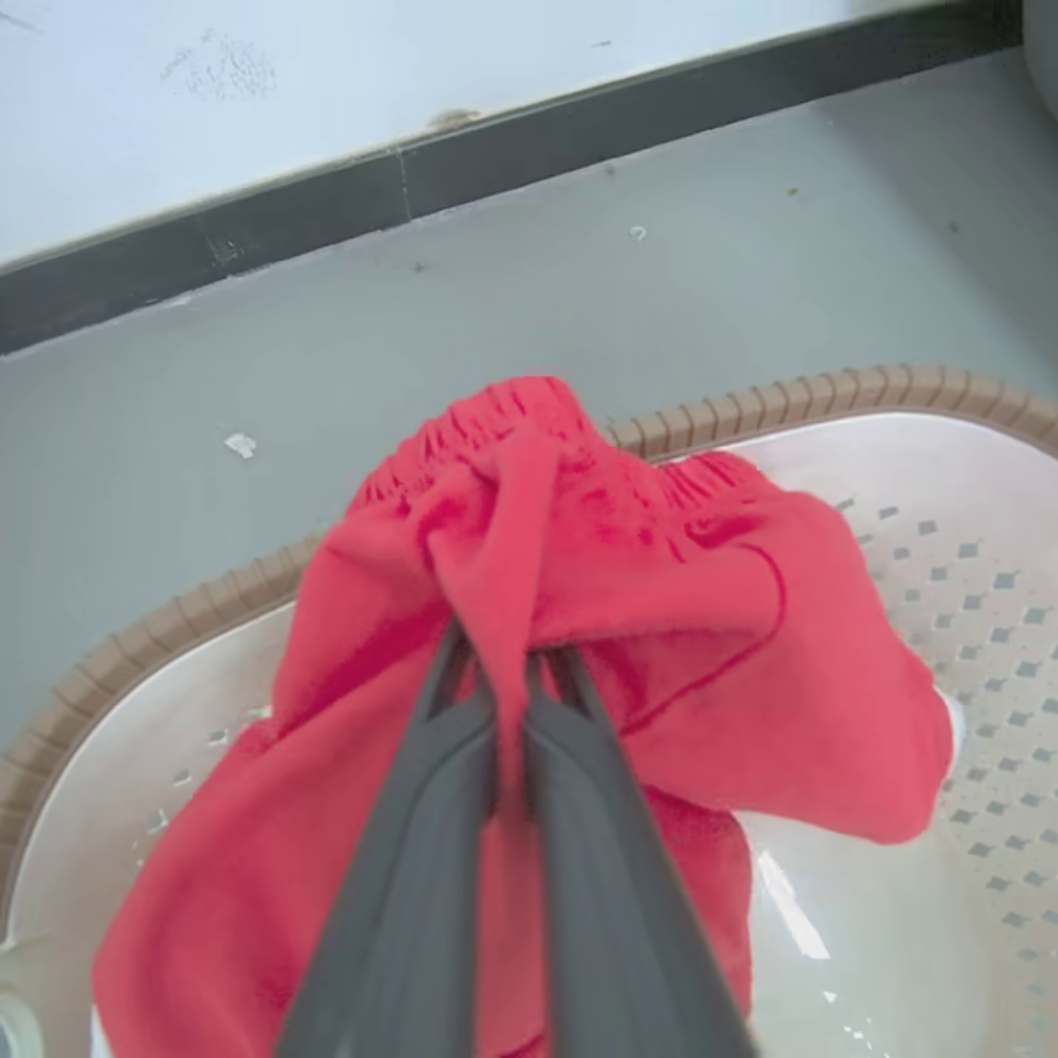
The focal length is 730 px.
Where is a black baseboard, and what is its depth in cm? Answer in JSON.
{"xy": [28, 303], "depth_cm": 37.9}
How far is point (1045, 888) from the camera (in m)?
0.22
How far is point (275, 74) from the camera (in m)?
0.34
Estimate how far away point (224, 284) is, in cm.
42.1
